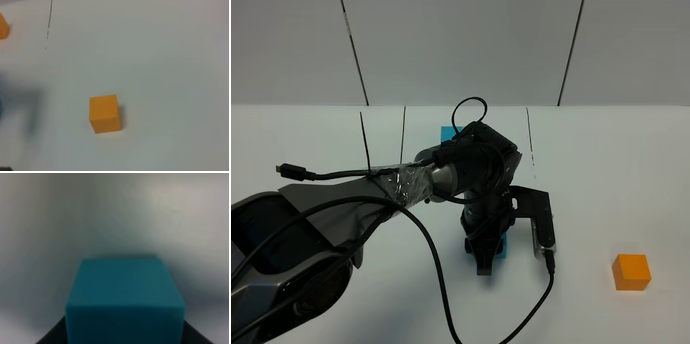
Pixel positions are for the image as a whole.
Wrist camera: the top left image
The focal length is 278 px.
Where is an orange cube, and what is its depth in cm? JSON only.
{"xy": [105, 113], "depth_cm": 33.2}
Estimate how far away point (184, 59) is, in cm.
42.8
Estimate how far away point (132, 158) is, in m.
0.33
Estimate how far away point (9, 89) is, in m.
0.42
